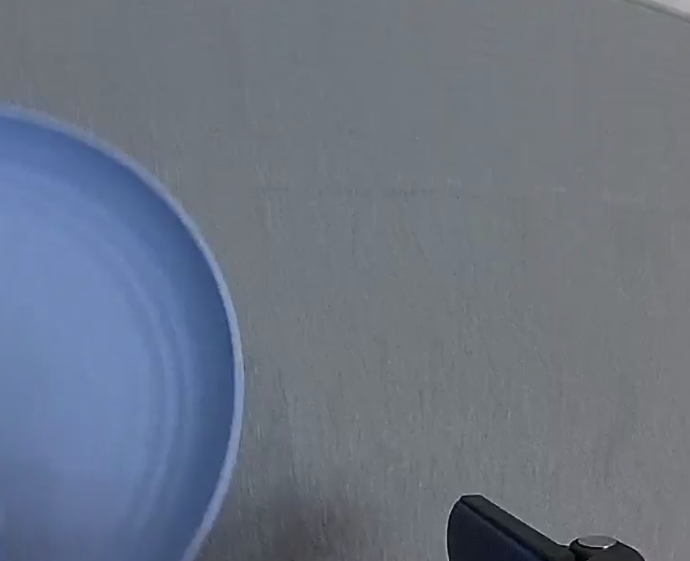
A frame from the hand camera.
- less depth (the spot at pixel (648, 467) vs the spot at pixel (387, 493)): The spot at pixel (387, 493).
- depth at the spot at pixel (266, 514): 6.1 inches.
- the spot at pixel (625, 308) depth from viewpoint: 9.4 inches.
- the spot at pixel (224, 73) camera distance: 10.0 inches.
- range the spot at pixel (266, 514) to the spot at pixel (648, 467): 4.8 inches.
